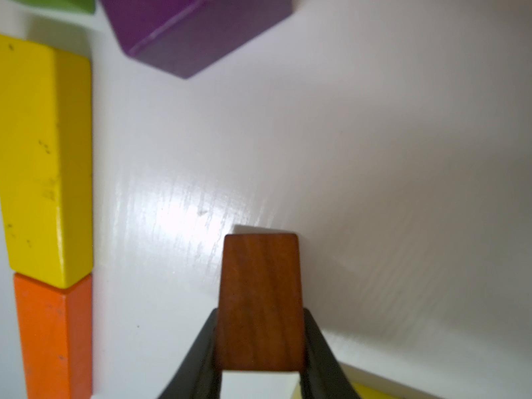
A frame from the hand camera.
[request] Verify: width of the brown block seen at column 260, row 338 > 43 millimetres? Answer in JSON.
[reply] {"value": false}
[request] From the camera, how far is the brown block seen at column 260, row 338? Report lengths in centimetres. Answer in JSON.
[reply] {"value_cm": 7.3}
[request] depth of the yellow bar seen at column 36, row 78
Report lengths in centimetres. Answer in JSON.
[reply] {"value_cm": 7.5}
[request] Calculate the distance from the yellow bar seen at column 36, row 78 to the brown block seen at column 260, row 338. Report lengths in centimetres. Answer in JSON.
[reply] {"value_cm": 11.0}
